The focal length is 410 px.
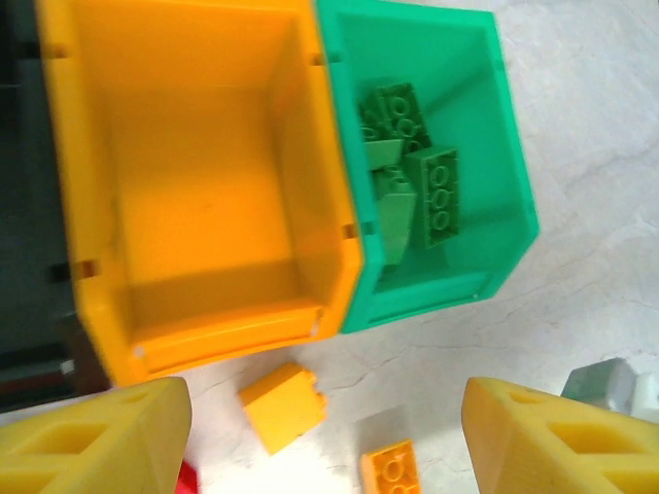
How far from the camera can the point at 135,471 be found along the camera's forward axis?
0.224ft

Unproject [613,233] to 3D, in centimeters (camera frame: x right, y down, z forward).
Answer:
(27.6, -1.5, 38.2)

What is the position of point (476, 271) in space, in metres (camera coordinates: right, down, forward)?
(0.102, 0.015, 0.269)

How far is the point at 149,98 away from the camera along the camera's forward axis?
9.54 inches

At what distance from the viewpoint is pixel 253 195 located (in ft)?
0.85

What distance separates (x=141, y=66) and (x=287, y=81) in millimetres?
81

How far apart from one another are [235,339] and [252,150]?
4.79 inches

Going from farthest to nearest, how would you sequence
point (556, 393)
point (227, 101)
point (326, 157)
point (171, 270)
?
point (556, 393) → point (227, 101) → point (171, 270) → point (326, 157)

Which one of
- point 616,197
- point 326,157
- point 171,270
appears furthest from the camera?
point 616,197

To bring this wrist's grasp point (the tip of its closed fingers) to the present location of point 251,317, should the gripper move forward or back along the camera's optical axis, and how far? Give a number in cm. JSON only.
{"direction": "forward", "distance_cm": 11.8}

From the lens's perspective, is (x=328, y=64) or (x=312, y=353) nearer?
(x=328, y=64)

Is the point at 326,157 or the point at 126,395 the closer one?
the point at 126,395

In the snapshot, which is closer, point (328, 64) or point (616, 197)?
point (328, 64)

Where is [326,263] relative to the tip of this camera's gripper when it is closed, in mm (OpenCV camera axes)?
(1, -27, 123)

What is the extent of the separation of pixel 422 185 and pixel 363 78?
0.280 ft

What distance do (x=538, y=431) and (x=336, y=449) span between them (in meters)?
0.23

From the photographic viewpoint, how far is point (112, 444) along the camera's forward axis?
0.06 meters

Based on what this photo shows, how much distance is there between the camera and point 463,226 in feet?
0.95

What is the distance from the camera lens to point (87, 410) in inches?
2.87

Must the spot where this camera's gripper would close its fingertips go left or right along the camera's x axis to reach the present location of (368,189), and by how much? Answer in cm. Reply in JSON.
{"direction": "right", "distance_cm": 2.1}

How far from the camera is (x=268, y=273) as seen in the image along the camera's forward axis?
10.11 inches

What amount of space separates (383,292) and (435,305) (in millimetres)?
48

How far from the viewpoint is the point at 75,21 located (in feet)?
0.56

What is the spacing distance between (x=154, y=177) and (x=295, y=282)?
0.11 metres

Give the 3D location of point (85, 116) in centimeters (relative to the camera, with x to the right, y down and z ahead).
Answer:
(-9.7, -5.4, 16.3)

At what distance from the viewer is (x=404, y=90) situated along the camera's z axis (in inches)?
11.19

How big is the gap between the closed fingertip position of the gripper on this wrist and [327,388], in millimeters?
184
